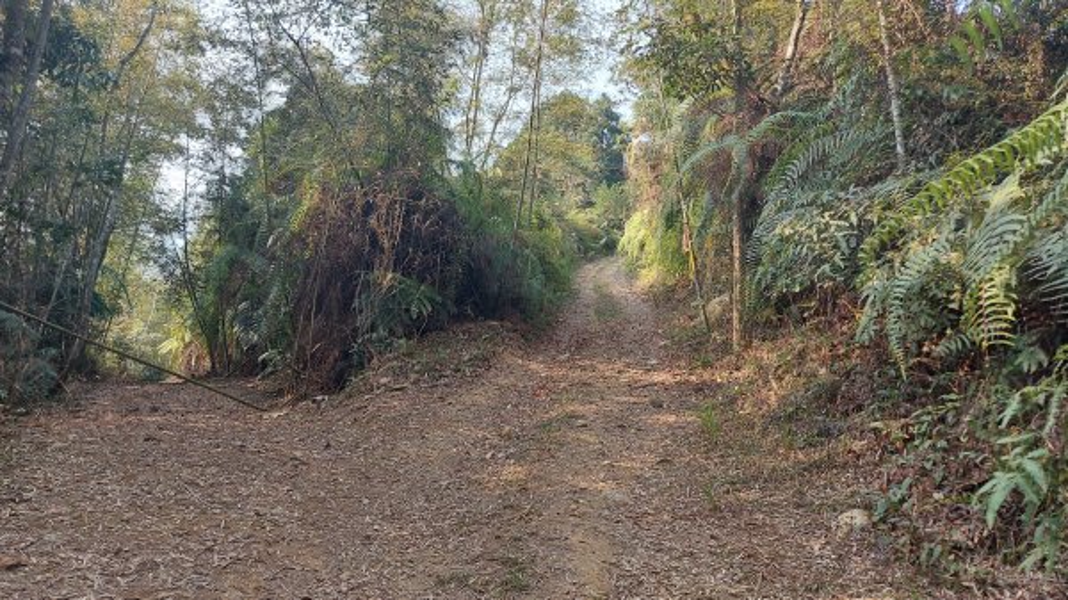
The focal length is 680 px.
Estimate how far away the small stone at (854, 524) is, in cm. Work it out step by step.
Opposite edges: (832, 528), (869, 514)
Physical size: about 22.9 cm
Apparent size = sqrt((869 - 832)^2 + (528 - 514)^2) = 40 px
Depth = focal length * physical size / apparent size = 680 * 22.9 / 40 = 389.3 cm
